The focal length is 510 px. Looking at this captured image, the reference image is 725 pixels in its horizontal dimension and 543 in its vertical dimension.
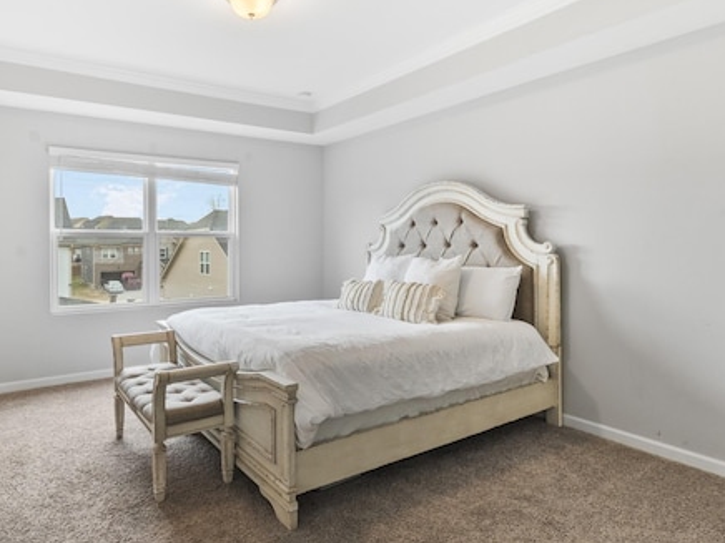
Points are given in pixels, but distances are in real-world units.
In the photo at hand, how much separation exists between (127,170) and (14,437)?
2.30 m

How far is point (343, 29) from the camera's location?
10.4 ft

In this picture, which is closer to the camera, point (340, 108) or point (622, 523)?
point (622, 523)

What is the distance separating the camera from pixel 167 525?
2092 millimetres

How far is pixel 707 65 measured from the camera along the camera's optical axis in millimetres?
2809

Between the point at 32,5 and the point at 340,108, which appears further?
the point at 340,108

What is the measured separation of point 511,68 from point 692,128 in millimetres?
1034

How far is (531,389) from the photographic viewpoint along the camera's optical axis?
327cm

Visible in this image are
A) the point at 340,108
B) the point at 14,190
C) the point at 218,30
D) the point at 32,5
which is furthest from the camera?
the point at 340,108

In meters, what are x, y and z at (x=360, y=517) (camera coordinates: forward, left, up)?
(2.24, 0.02, -1.06)

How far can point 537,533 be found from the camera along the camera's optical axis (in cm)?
220

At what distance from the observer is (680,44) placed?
289 centimetres

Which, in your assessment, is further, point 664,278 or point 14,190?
point 14,190

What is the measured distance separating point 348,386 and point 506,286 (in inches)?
62.0

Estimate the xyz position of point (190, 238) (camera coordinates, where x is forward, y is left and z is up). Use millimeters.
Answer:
(4672, 1652, 319)

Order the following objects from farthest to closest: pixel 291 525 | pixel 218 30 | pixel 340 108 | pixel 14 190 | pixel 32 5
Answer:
pixel 340 108 → pixel 14 190 → pixel 218 30 → pixel 32 5 → pixel 291 525

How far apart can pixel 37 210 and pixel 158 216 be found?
986 mm

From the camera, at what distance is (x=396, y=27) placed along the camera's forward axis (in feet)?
10.4

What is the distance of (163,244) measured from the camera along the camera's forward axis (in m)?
4.50

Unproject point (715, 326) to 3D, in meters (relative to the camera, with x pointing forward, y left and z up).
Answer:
(2.86, -1.80, -0.28)

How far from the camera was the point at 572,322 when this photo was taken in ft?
11.3

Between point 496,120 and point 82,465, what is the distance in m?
3.46

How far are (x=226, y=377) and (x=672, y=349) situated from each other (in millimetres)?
2429
